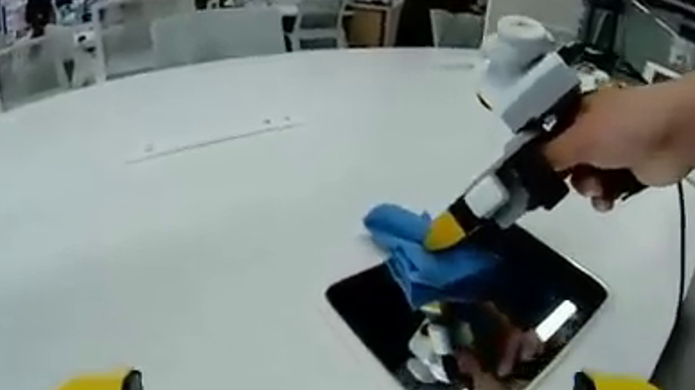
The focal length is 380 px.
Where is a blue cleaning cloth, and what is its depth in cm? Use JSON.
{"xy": [460, 272], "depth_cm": 30.7}
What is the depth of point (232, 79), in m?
0.894
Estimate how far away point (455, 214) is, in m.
0.297
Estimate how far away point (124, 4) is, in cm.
133.2
